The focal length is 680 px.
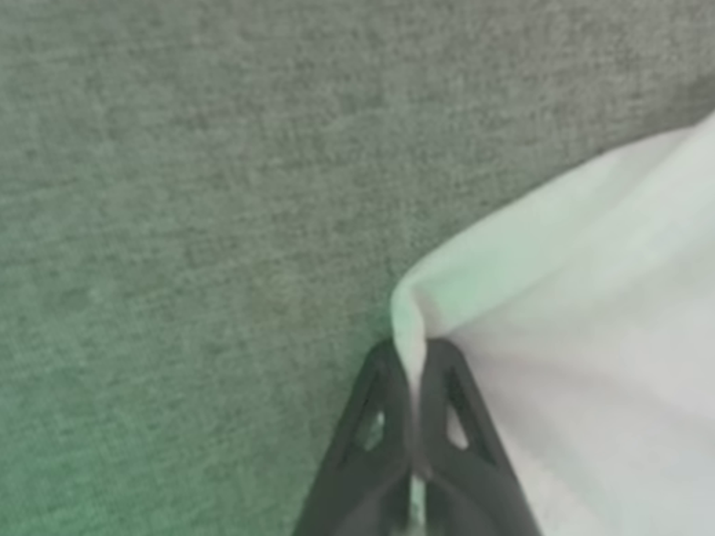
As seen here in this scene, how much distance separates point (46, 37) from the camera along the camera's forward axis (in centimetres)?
7.1

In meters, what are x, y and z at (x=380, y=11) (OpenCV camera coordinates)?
(0.002, -0.027, 0.071)

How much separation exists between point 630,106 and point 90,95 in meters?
0.060

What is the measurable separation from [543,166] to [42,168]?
0.056 metres

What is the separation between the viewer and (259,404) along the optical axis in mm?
83

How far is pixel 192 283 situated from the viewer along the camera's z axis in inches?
3.09

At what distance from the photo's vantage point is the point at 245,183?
76mm

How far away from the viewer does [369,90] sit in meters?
0.073

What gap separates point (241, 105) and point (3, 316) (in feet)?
0.116

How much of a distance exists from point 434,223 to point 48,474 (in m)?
0.055

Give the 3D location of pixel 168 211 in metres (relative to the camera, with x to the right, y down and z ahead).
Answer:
(-0.021, -0.006, 0.076)

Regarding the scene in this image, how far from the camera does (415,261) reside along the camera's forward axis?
0.081 m

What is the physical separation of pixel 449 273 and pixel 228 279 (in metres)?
0.026

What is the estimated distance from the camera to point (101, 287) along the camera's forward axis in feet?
0.256

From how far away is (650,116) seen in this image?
0.254ft

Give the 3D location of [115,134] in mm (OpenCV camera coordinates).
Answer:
(-26, -14, 74)

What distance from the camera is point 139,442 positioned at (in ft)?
0.275

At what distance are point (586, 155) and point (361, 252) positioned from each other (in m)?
0.029
